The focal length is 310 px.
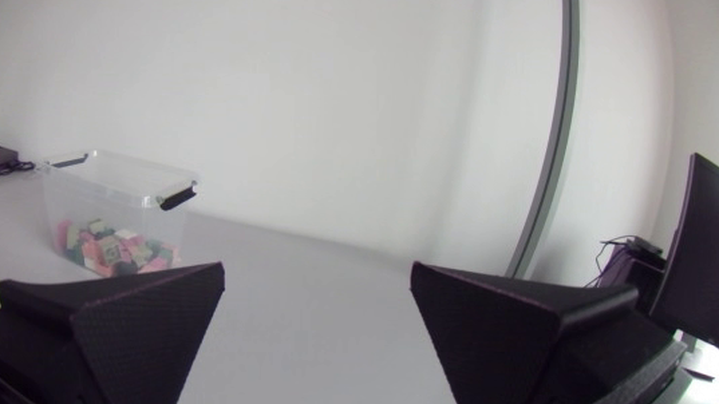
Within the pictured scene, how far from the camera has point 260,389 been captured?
302 mm

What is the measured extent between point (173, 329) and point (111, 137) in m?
0.93

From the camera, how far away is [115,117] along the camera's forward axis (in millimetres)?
647

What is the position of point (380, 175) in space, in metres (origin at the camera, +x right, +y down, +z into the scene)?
(0.058, -0.069, 0.811)

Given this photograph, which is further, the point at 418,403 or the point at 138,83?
the point at 138,83

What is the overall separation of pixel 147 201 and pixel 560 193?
2.649 feet

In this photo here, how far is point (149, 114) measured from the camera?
668mm

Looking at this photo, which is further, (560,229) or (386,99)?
(560,229)

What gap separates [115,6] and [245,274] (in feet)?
2.92

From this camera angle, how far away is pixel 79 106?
1.998ft

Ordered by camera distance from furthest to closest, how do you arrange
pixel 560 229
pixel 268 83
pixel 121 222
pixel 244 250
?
pixel 560 229
pixel 268 83
pixel 244 250
pixel 121 222

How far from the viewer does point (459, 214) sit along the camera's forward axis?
0.88m

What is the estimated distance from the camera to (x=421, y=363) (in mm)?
429

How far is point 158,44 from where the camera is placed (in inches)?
24.36

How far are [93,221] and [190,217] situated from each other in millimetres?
384

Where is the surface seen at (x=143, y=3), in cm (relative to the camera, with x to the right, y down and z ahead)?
(-60.0, -57.8, 57.0)

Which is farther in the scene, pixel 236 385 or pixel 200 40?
pixel 200 40

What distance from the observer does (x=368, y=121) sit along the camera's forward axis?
76.7 cm

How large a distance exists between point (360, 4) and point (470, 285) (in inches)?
31.98

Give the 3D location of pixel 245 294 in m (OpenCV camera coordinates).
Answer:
(-0.193, 0.163, 0.484)

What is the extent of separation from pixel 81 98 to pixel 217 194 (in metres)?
0.58

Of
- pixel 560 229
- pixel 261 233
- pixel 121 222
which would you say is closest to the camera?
pixel 121 222

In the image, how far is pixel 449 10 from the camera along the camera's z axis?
714 millimetres
